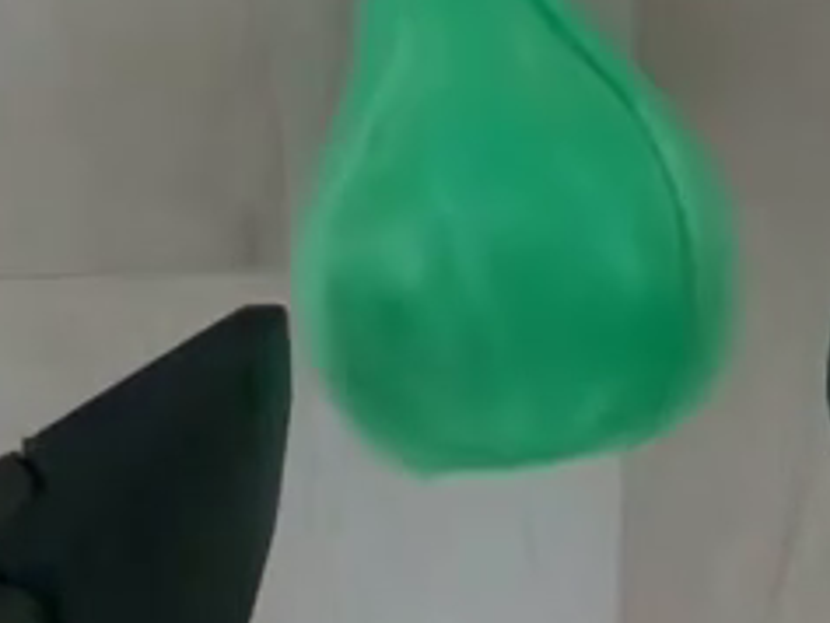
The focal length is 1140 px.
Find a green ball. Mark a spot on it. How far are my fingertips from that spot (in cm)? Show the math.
Where the fingertips would meet: pixel (573, 366), depth ~ 11.0 cm
Green ball: pixel (513, 215), depth ~ 11.0 cm
Ahead = object depth - fingertip depth = 11.0 - 11.0 = 0.0 cm
Right of the fingertips ~ -0.6 cm
Down from the fingertips ~ -1.5 cm
Distance = sqrt(ahead**2 + right**2 + down**2) = sqrt(0.0**2 + (-0.6)**2 + (-1.5)**2) = 1.6 cm
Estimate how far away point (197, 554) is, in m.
0.08
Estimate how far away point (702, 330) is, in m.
0.11
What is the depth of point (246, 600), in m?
0.09
